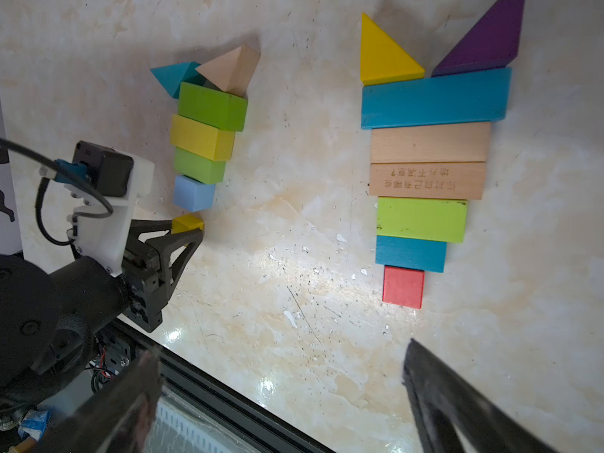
My fingers vs the green bar at x=209, y=106: how far apart, left to right? Tell me briefly.
Answer: I'd say 72 mm left.
What's the end-effector-frame vertical offset between the gripper's line and the green bar at x=209, y=106? Tell me briefly.
Answer: Estimate: 70 mm up.
